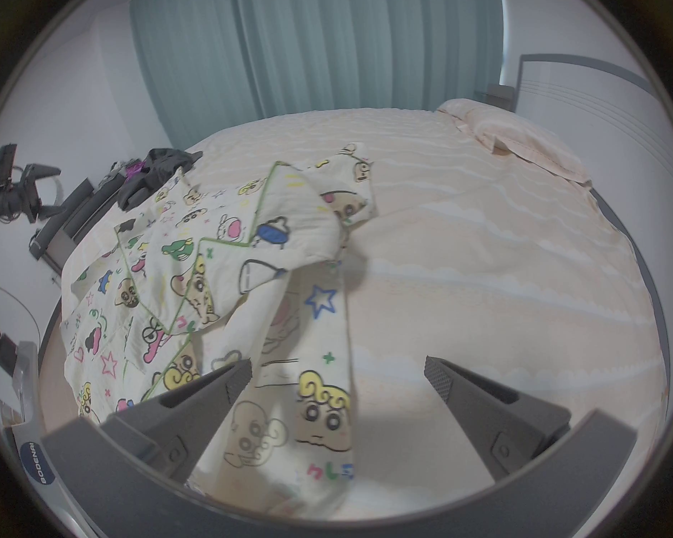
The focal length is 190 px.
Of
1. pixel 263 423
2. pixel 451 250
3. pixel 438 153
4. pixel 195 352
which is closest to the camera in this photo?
pixel 263 423

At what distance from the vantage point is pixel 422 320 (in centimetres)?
11.9

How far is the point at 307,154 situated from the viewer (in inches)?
13.42

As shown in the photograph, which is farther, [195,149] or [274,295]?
[195,149]

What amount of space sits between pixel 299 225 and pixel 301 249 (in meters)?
0.014

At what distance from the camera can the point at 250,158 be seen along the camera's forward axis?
384 mm

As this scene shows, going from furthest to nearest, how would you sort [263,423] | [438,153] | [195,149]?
[195,149] > [438,153] > [263,423]

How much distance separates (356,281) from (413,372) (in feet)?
0.255

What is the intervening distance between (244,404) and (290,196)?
0.409 ft

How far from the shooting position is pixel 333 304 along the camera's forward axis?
0.132 meters

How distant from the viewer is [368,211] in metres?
0.167

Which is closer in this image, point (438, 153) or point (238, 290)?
point (238, 290)

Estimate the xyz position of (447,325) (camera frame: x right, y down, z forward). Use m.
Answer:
(0.077, 0.038, 0.113)

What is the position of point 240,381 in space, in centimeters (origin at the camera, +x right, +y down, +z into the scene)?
(-4.7, 5.5, 7.6)

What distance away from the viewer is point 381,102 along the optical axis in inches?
38.47

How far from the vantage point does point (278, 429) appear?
0.080 meters

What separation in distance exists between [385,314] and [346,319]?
2.7cm

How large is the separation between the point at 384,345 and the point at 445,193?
0.655 feet

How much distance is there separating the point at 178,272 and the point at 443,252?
0.263 meters

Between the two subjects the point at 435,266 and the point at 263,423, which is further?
the point at 435,266

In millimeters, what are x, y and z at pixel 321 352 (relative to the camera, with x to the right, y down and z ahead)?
(-9, 53, 111)

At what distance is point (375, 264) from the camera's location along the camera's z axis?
15.3 cm

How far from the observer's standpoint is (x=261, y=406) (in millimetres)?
87
